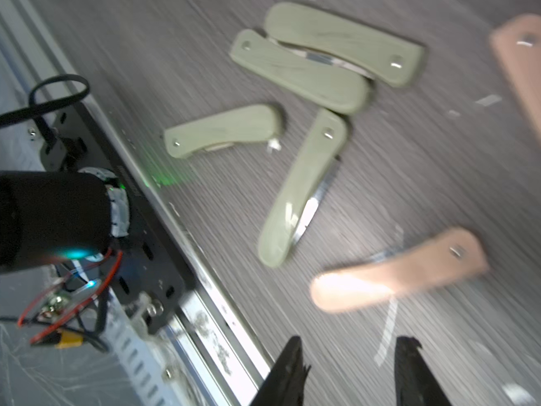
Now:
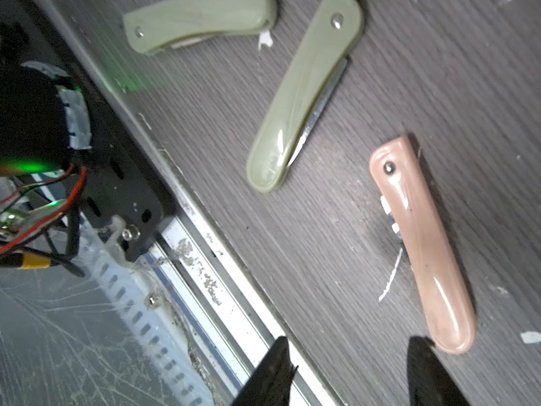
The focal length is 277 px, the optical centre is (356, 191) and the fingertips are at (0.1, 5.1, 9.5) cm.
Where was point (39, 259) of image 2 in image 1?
[74, 337]
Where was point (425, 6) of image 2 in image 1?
[394, 120]
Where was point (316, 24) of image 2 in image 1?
[312, 135]
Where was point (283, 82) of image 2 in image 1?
[288, 176]
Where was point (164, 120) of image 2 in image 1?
[191, 208]
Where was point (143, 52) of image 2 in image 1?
[177, 156]
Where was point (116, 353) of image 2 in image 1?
out of view
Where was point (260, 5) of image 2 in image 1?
[270, 122]
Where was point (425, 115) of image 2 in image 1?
[401, 198]
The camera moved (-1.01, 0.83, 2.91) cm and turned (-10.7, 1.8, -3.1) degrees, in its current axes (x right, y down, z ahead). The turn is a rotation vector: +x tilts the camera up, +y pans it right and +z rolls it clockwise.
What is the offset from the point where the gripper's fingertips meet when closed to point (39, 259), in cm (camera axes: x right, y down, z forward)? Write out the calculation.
Same point in image 1: (74, 337)
Lens distortion: small
Without the rotation = (74, 337) rotated by (10.7, -1.8, 3.1) degrees = (71, 265)
Disparity in x = 71 - 39 = 32 px
Pixels from centre = 71 - 356 = -285 px
Depth = (focal length * move right - pixels from centre * move ahead) / disparity = (277 * (-1.01) - (-285) * 2.91) / 32 = (-279.77 - (-829.35)) / 32 = 549.58 / 32 = 17.2 cm
Right of the camera ≈ -19.8 cm
Down from the camera ≈ 4.0 cm
Offset = (right, down, depth) - fingertips = (-19.8, 4.0, 17.2) - (0.1, 5.1, 9.5) = (-19.9, -1.1, 7.7) cm
Between the fingers? no
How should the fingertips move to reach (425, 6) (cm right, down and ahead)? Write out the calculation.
Same point in image 1: (394, 120)
Lens distortion: small, but non-square pixels can throw off triangulation
Depth ≈ 11.7 cm
Right of the camera ≈ 2.9 cm
Down from the camera ≈ -7.3 cm
Offset = (right, down, depth) - fingertips = (2.9, -7.3, 11.7) - (0.1, 5.1, 9.5) = (2.8, -12.4, 2.2) cm
Between the fingers? no
